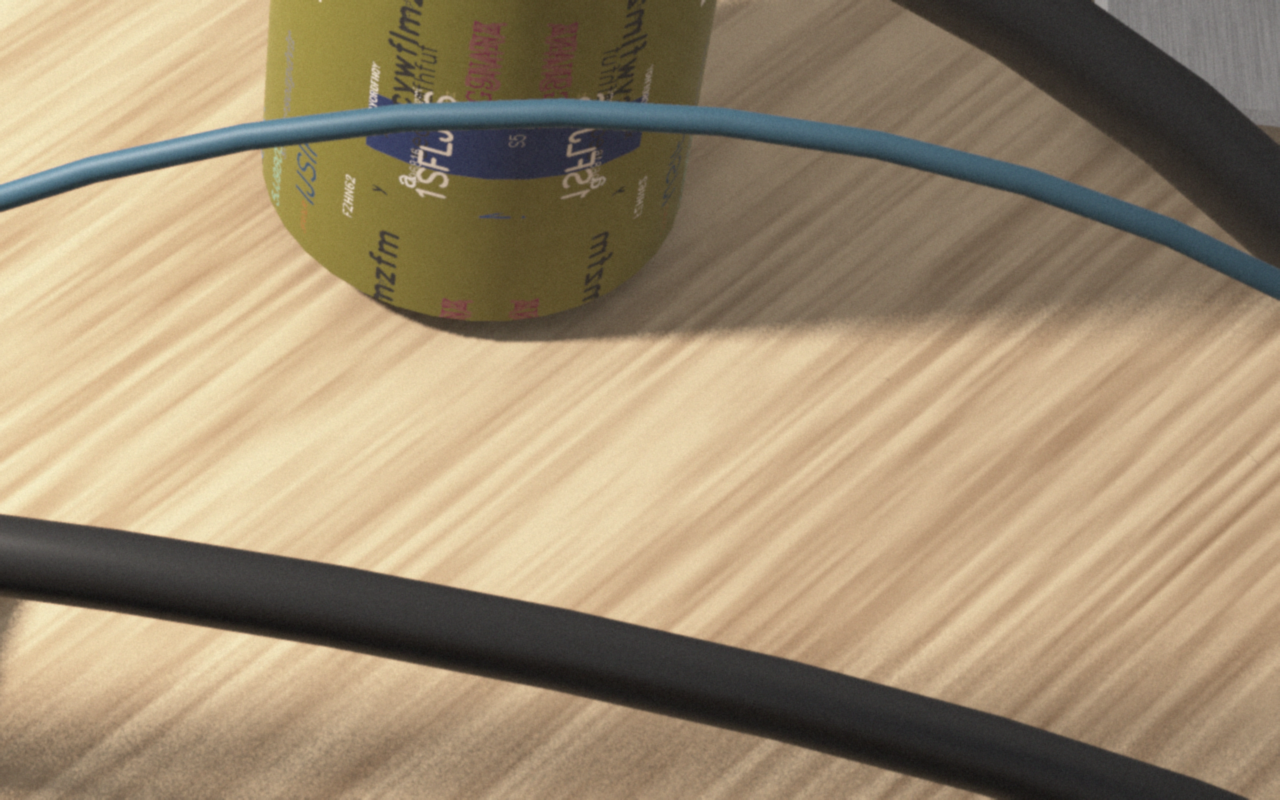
Pixel (x=414, y=225) is how far from the camera?
Roughly 668 mm.
Does pixel (x=1206, y=643) or pixel (x=870, y=152) sit farther from the camera?
Pixel (x=1206, y=643).
Quick one: depth of pixel (x=858, y=667)?
Roughly 652 mm.
Work out how far pixel (x=661, y=423) is from the camera's viewpoint.
Roughly 682 mm.
